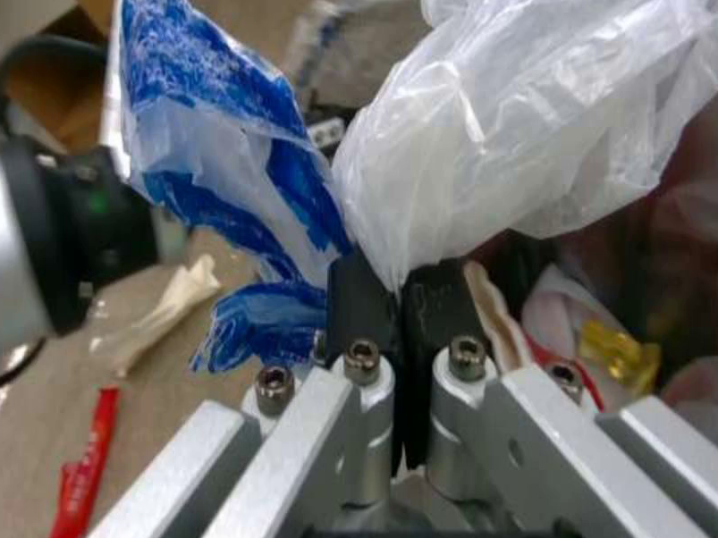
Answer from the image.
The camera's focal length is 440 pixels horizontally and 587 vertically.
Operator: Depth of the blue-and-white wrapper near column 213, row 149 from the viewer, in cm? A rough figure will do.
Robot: 12
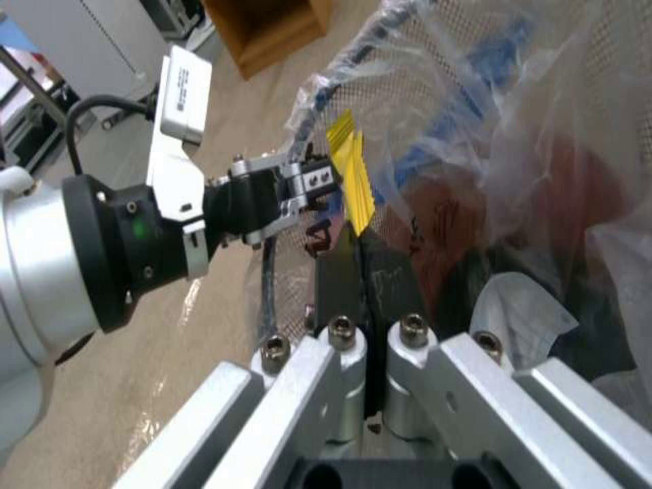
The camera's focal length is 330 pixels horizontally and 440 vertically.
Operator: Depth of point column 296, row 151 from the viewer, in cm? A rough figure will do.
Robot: 24
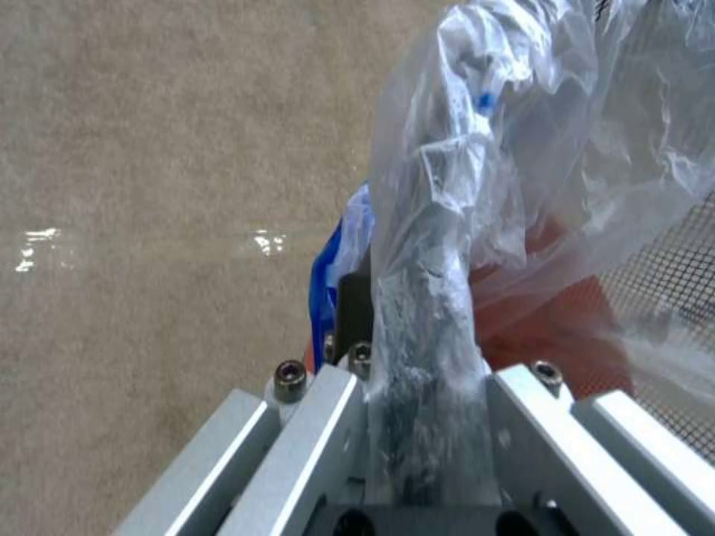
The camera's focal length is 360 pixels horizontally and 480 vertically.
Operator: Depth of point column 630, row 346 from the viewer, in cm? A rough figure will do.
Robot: 20
